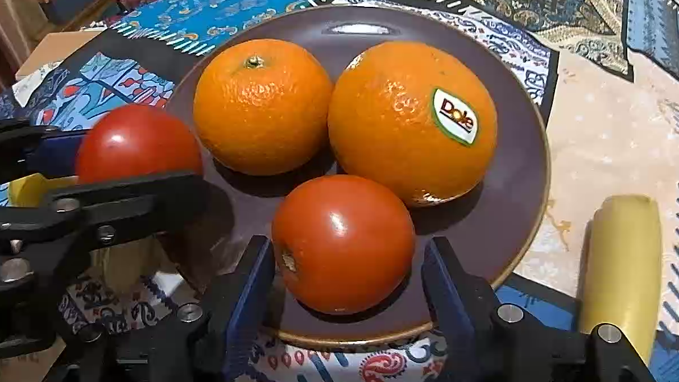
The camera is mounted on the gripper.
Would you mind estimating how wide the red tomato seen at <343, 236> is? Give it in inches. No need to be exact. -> Approximately 2 inches.
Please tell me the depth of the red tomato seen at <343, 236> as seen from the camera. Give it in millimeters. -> 100 millimeters, roughly.
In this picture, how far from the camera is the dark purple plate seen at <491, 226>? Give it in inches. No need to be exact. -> The camera is 5 inches from the dark purple plate seen at <491, 226>.
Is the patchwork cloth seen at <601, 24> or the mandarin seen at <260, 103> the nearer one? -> The mandarin is nearer.
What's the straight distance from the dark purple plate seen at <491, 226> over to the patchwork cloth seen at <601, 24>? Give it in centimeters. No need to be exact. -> Just about 30 centimeters.
